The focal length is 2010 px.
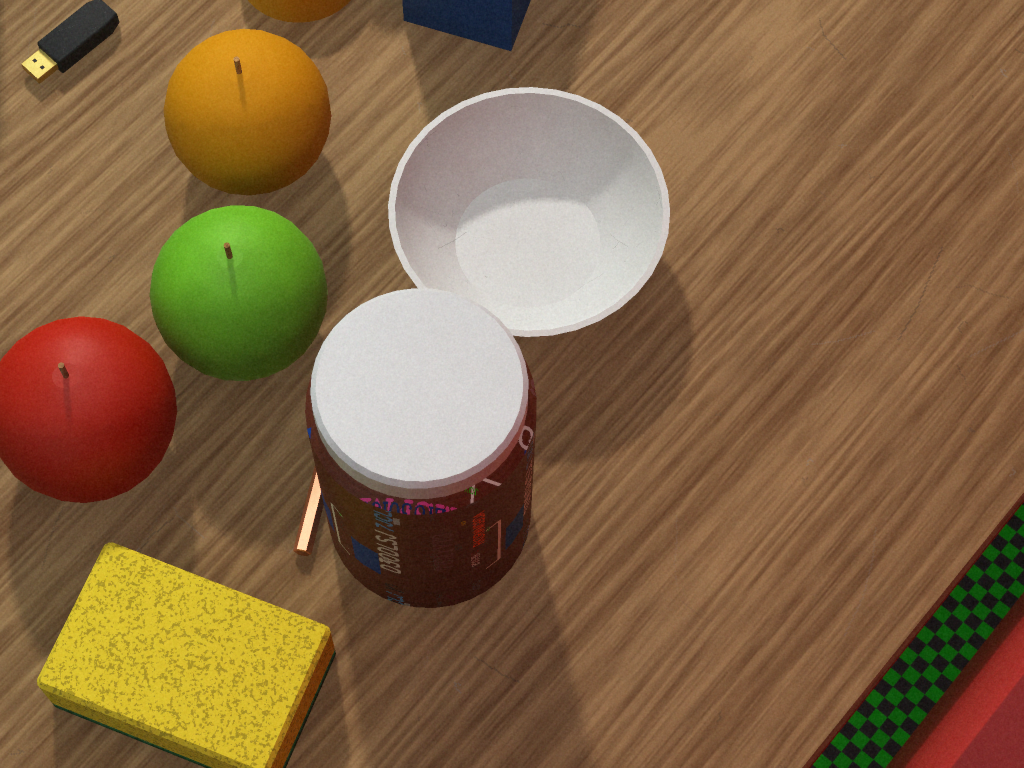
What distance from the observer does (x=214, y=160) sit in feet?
2.86

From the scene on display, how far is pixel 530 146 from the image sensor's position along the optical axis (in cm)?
91.5

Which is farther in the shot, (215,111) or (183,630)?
(215,111)

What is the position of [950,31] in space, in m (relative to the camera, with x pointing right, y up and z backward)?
(0.209, 0.168, -0.957)

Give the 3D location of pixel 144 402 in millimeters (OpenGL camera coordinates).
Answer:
(-149, -7, -814)

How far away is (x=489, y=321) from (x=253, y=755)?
19.7 cm

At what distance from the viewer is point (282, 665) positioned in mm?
797

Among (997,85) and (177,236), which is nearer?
(177,236)

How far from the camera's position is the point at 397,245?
2.851ft

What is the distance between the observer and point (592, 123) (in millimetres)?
902

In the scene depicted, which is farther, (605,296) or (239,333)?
(605,296)

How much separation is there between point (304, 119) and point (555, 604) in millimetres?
236

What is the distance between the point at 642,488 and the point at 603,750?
0.378 ft

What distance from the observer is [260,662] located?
79.7cm

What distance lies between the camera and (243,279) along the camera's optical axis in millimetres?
826

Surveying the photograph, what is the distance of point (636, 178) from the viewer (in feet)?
2.94
